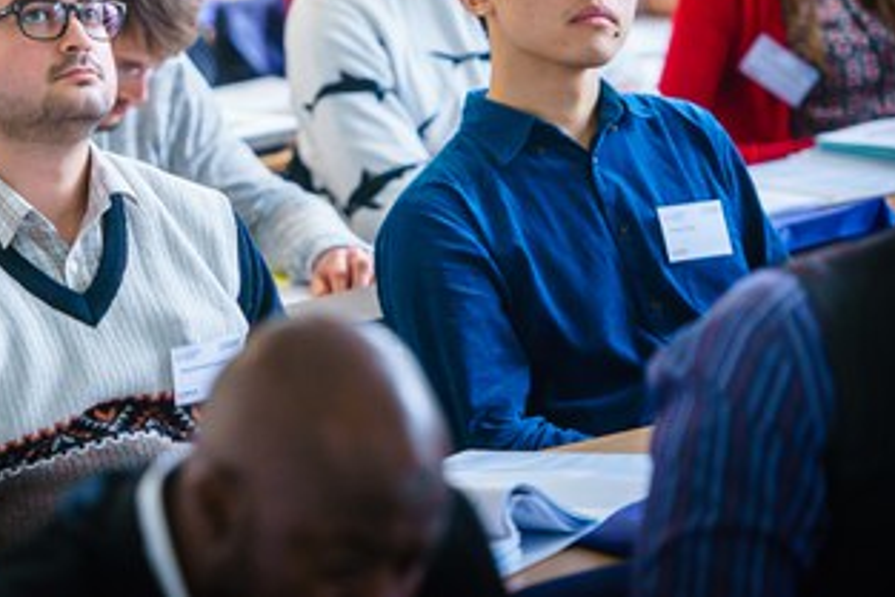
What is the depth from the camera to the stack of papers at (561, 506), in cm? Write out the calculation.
Opposite edges: (446, 471), (650, 471)
Real size parallel to the image plane ≈ 21.4 cm
Size in pixels = 650 − 446 = 204 px
Focal length ≈ 3860 px
Depth = focal length × real size / size in pixels = 3860 × 21.4 / 204 = 404.9 cm
